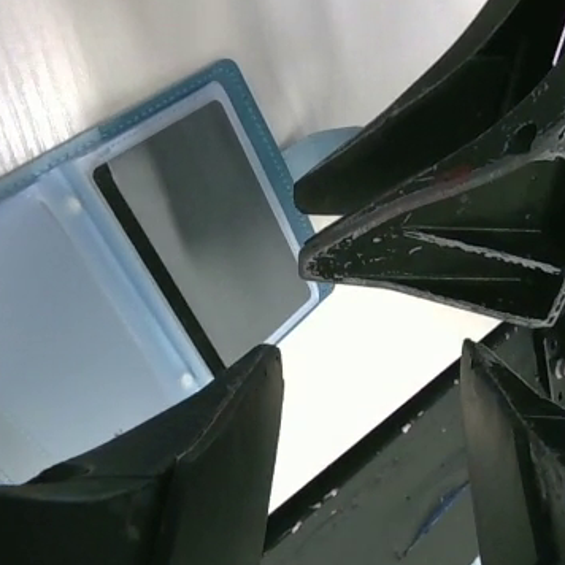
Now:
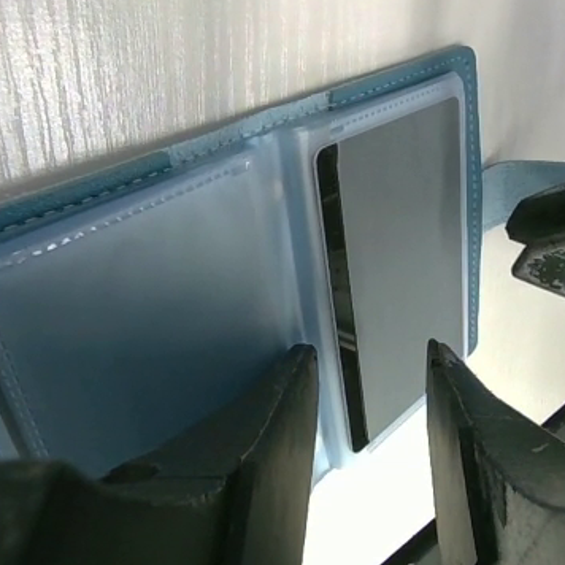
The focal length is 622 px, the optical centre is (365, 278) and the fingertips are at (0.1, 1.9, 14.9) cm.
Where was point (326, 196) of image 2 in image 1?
[113, 200]
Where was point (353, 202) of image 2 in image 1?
[140, 200]
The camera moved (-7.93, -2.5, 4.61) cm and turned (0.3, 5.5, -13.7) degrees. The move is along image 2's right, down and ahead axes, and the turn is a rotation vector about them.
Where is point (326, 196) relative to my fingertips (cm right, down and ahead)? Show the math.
Same point in image 1: (113, 200)
Lens distortion: small
With the camera's turn undone = (113, 200) rotated by (-0.3, -5.5, 13.7) degrees = (68, 133)
Shift in x = 68 - 326 = -258 px
Pixels from centre = 68 - 365 = -297 px
Depth = (focal length · move right - pixels from centre · move ahead) / shift = (622 · (-7.93) - (-297) · 4.61) / (-258) = (-4932.46 - (-1369.17)) / (-258) = -3563.29 / (-258) = 13.8 cm
Right of the camera = (x - centre x) · depth / focal length = (326 - 365) · 13.8 / 622 = -0.9 cm
Down from the camera = (y - centre y) · depth / focal length = (196 - 278) · 13.8 / 622 = -1.8 cm
Offset = (right, down, depth) - fingertips = (-0.9, -1.8, 13.8) - (0.1, 1.9, 14.9) = (-1.0, -3.7, -1.1) cm
Between the fingers? no
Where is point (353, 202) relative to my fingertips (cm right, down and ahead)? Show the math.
Same point in image 1: (140, 200)
Lens distortion: small
With the camera's turn undone = (140, 200) rotated by (-0.3, -5.5, 13.7) degrees = (97, 140)
Shift in x = 97 - 353 = -256 px
Pixels from centre = 97 - 365 = -268 px
Depth = (focal length · move right - pixels from centre · move ahead) / shift = (622 · (-7.93) - (-268) · 4.61) / (-256) = (-4932.46 - (-1235.48)) / (-256) = -3696.98 / (-256) = 14.4 cm
Right of the camera = (x - centre x) · depth / focal length = (353 - 365) · 14.4 / 622 = -0.3 cm
Down from the camera = (y - centre y) · depth / focal length = (202 - 278) · 14.4 / 622 = -1.8 cm
Offset = (right, down, depth) - fingertips = (-0.3, -1.8, 14.4) - (0.1, 1.9, 14.9) = (-0.4, -3.7, -0.5) cm
Between the fingers? no
